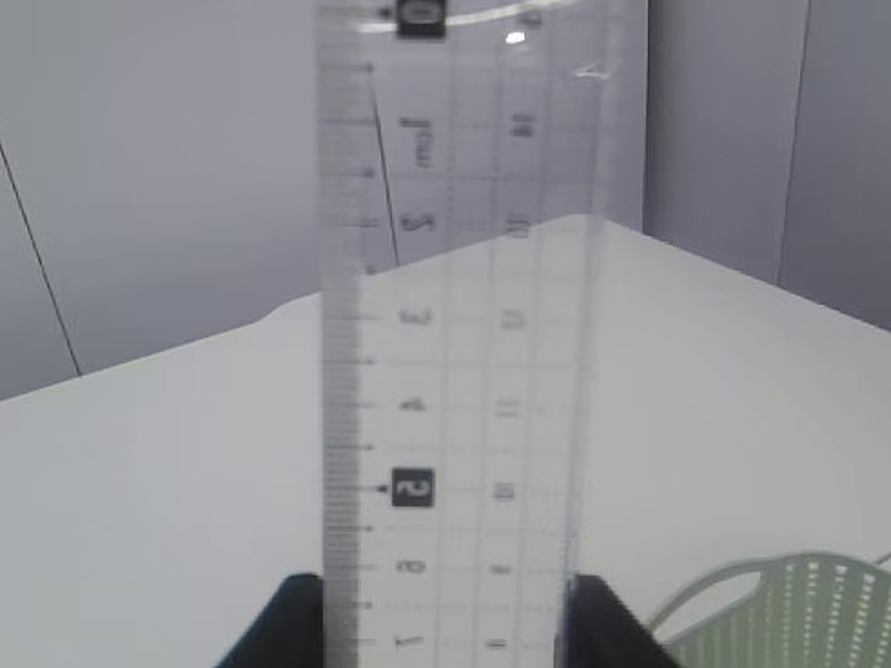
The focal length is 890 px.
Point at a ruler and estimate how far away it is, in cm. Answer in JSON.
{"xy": [469, 135], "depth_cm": 10.1}
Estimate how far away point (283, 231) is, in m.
1.04
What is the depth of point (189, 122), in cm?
93.3
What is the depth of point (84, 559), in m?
0.62
